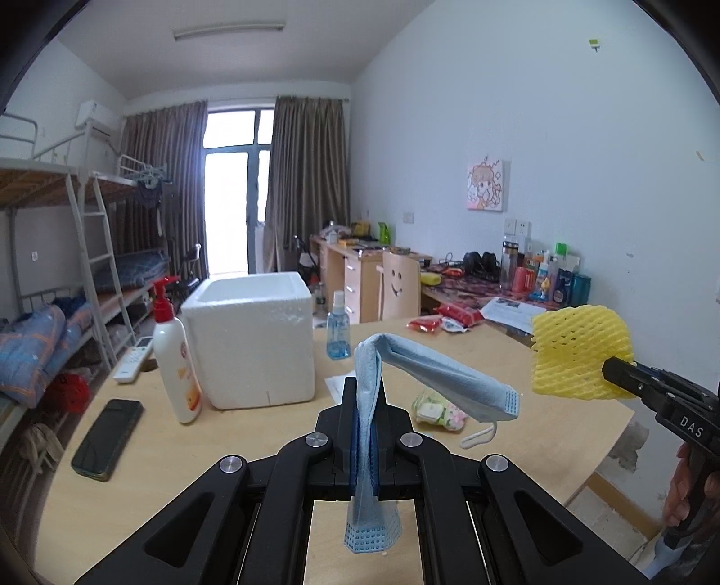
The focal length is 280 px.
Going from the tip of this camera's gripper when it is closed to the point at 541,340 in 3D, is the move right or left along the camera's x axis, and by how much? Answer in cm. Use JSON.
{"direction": "right", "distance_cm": 13.5}

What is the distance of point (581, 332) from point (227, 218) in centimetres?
388.6

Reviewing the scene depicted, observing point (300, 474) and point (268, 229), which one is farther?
point (268, 229)

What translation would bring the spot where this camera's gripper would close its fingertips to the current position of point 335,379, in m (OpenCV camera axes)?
(-0.043, 0.072, 0.313)

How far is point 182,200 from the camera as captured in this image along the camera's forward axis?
2.783m

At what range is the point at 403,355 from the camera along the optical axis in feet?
0.344

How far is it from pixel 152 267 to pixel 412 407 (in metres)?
3.264

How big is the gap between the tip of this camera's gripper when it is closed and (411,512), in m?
0.194

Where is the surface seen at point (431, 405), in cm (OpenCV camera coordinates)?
(9.0, 11.9, 33.8)

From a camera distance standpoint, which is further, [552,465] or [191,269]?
[191,269]

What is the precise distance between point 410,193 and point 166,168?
3060mm

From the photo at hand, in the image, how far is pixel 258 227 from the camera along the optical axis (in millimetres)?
3429

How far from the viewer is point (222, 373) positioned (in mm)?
333

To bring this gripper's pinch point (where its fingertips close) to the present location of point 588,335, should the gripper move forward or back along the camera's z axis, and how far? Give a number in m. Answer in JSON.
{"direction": "forward", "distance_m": 0.021}

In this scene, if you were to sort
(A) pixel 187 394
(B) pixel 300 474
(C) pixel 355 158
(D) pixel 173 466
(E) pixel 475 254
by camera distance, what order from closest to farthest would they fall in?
(B) pixel 300 474
(D) pixel 173 466
(A) pixel 187 394
(E) pixel 475 254
(C) pixel 355 158

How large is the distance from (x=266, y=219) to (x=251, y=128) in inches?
53.74

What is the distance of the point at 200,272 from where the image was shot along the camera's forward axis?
10.515 ft

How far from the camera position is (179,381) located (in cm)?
29.4

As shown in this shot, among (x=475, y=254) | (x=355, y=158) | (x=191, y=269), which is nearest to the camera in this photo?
(x=475, y=254)

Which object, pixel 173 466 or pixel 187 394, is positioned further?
pixel 187 394

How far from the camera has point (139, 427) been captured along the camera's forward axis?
278mm

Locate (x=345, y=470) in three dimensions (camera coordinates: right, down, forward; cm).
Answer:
(-0.5, 4.4, 6.9)

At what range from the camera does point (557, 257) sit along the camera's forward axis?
38.03 inches

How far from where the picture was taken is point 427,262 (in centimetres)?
145.4

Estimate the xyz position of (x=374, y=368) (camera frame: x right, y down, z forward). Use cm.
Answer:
(0.4, 1.9, 9.6)

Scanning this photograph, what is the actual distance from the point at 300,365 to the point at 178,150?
3.805 m

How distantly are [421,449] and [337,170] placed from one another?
3.862 m
